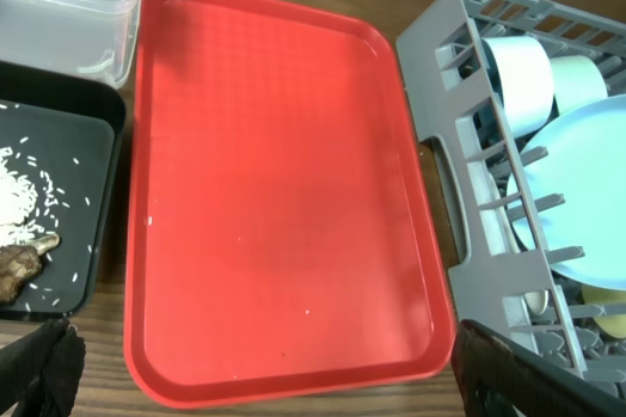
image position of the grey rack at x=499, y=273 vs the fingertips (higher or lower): higher
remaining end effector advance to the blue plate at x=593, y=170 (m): 0.295
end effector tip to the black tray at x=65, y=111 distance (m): 0.310
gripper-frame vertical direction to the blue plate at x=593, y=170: down
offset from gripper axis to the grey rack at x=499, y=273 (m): right by 0.216, down by 0.145
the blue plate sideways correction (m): right by 0.330
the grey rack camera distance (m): 0.359
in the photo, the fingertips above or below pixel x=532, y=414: above
